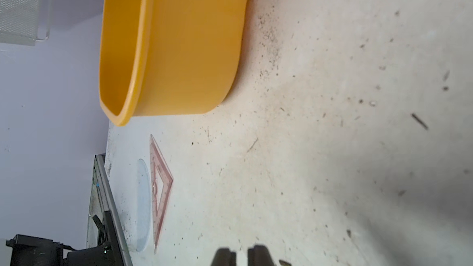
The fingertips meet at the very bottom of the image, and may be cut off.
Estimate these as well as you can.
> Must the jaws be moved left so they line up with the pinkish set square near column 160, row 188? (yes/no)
Yes
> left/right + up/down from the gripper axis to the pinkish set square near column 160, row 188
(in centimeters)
Left: 8.5 cm / down: 11.3 cm
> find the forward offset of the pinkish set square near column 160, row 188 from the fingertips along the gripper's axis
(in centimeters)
Around 16.0 cm
